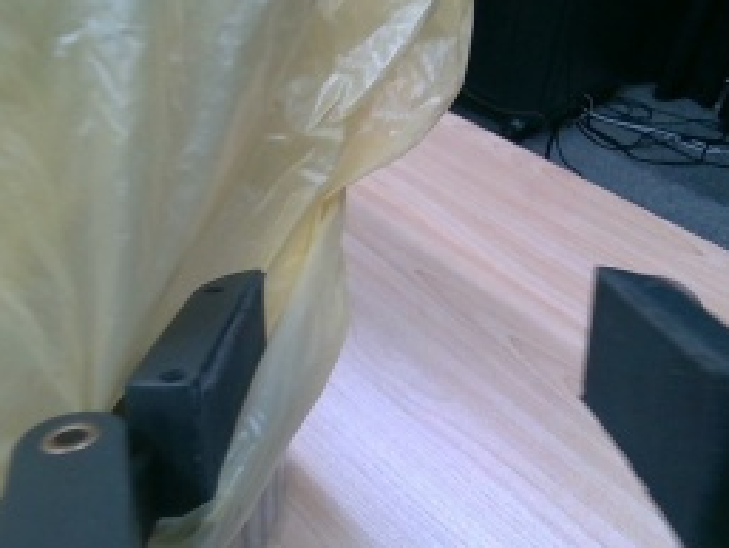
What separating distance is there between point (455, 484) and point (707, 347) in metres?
0.236

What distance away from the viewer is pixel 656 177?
5.625 ft

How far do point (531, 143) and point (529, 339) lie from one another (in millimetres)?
1563

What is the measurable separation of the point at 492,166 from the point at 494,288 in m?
0.142

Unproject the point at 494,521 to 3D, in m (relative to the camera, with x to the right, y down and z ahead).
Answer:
(0.059, 0.112, 0.279)

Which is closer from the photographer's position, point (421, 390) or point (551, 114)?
point (421, 390)

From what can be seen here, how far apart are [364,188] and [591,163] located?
1.470m

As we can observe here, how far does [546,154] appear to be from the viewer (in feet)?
5.825

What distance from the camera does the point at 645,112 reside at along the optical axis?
78.42 inches

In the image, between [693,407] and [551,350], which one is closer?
[693,407]

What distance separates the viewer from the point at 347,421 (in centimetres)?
31.4

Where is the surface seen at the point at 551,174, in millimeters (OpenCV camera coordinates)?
(150, -80, 491)

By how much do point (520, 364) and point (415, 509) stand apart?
10.7 centimetres

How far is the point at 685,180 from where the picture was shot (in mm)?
1712

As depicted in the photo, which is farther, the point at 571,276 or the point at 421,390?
the point at 571,276

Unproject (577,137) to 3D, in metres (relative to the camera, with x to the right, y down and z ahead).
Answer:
(0.646, -0.414, 1.859)

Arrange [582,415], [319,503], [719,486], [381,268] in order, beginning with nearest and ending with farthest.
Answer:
[719,486], [319,503], [582,415], [381,268]

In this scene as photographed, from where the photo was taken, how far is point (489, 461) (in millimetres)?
301

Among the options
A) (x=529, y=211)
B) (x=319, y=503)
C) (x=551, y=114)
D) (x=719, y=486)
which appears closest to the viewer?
(x=719, y=486)

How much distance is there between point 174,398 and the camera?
0.223 ft

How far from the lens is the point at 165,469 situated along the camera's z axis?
70 mm

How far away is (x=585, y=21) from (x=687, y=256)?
1371mm

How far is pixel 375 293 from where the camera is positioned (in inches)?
15.03
